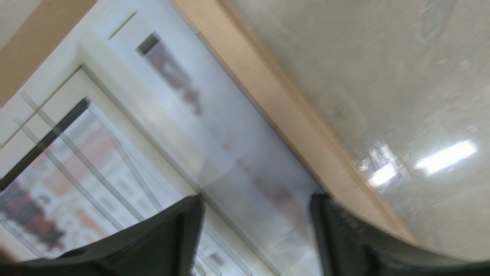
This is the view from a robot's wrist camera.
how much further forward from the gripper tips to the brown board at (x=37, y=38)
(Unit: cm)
5.5 centimeters

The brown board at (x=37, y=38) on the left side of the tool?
Yes

